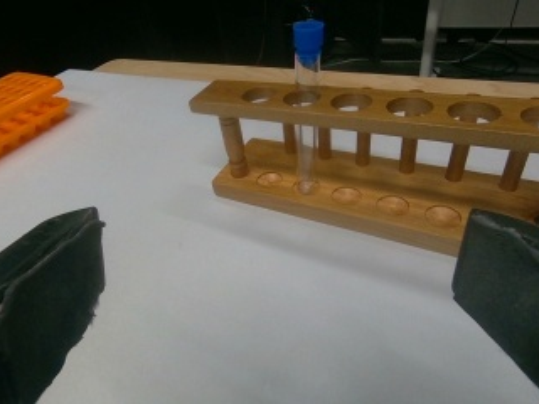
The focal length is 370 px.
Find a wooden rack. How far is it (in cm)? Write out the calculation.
Position in the image: (400, 199)
Edges: (390, 238), (399, 91)
Span in the image = √((399 - 390)² + (238 - 91)²) = 147 px
Real span ≈ 8.9 cm
Depth = focal length × real span / span in the image = 370 × 8.9 / 147 = 22.4 cm
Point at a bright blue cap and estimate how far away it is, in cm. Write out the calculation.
Position in the image: (307, 29)
Edges: (293, 38), (322, 38)
Span in the image = 322 - 293 = 29 px
Real span ≈ 1.5 cm
Depth = focal length × real span / span in the image = 370 × 1.5 / 29 = 19.1 cm
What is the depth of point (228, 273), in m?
0.24
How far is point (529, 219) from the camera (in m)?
0.21
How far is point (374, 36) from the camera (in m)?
1.55
